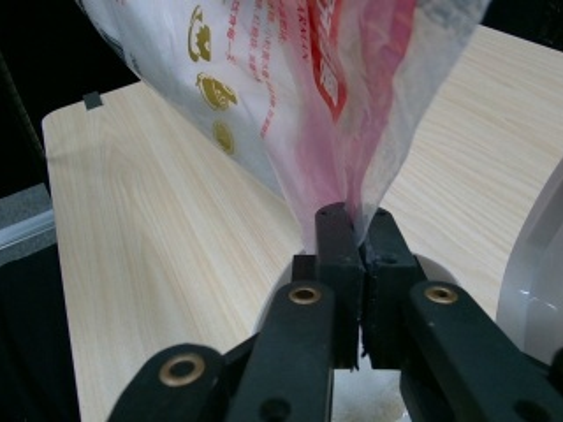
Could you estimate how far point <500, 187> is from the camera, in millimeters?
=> About 307 millimeters.
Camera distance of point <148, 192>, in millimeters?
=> About 379 millimeters.
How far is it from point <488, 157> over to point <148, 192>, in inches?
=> About 12.6 inches.
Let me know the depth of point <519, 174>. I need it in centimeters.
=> About 31.2 centimeters.
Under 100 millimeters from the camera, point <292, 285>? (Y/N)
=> Y.
